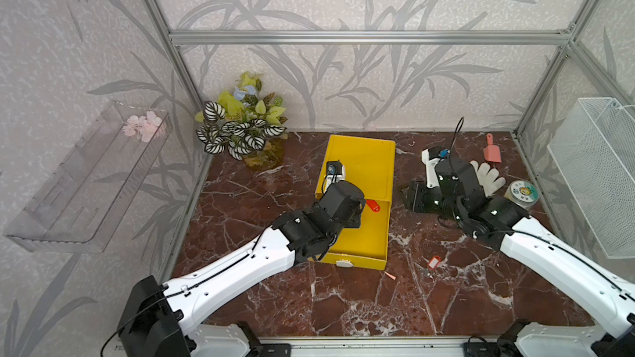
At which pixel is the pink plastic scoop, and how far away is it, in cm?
(493, 154), 113.2 cm
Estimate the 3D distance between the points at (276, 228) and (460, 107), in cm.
90.4
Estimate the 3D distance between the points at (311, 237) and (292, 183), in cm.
57.0
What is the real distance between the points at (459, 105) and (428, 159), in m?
0.577
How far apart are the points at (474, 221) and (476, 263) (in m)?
0.423
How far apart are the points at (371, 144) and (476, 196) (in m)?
0.373
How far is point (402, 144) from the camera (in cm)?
119.1
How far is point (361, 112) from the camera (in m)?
1.214
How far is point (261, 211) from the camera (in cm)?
101.2
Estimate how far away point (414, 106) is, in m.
1.195
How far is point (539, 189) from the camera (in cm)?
111.5
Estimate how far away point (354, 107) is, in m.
1.197
